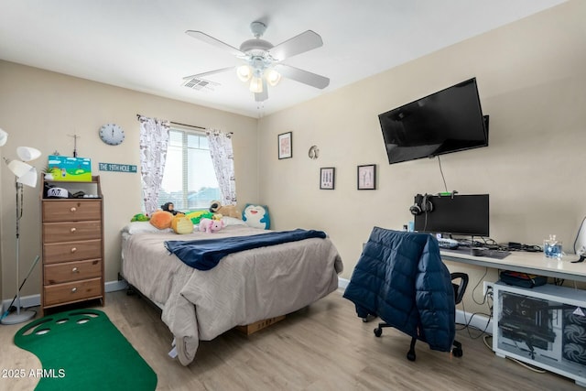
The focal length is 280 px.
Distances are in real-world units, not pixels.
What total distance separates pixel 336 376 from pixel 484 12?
115 inches

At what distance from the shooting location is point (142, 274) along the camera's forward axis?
263 cm

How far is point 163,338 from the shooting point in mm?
2283

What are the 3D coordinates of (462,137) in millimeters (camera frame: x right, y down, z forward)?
(1427, -485, 2324)

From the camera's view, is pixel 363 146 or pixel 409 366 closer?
pixel 409 366

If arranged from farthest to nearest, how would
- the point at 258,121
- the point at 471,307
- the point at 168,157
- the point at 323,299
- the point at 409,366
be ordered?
1. the point at 258,121
2. the point at 168,157
3. the point at 323,299
4. the point at 471,307
5. the point at 409,366

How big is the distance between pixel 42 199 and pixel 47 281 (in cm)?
79

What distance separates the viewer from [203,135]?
4.32 m

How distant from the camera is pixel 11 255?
9.63 feet

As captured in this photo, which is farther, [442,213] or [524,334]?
[442,213]

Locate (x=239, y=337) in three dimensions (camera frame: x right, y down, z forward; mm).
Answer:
(-450, 1192, 2324)

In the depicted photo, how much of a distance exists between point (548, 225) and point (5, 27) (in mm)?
4696

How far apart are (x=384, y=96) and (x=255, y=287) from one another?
2.50 m

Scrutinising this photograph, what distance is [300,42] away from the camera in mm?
1998

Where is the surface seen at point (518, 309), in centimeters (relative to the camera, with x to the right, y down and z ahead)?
(160, 81, 196)

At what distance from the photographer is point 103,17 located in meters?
2.22

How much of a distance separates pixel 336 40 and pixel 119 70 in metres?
2.42

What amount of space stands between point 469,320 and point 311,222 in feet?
7.16

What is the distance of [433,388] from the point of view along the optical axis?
1.71 meters

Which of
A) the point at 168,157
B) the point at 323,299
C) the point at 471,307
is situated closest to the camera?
the point at 471,307

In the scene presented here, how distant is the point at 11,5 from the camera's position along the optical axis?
2078mm

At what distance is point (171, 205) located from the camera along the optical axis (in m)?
3.73

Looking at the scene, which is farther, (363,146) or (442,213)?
(363,146)
